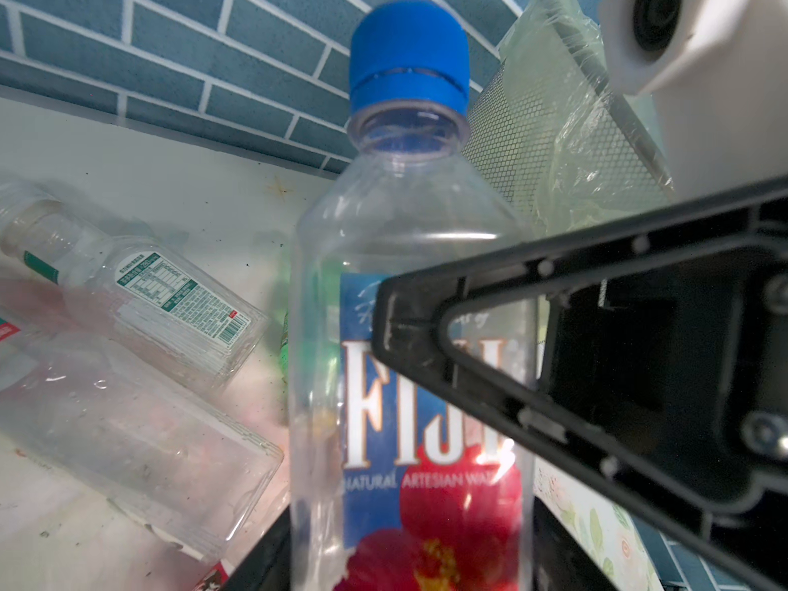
Need depth of the blue cap from the camera.
1) 15.3 cm
2) 7.5 cm
3) 3.7 cm
2
In the end effector frame, what up/down move lines me up with the blue cap?
1) up by 10.5 cm
2) down by 10.5 cm
1
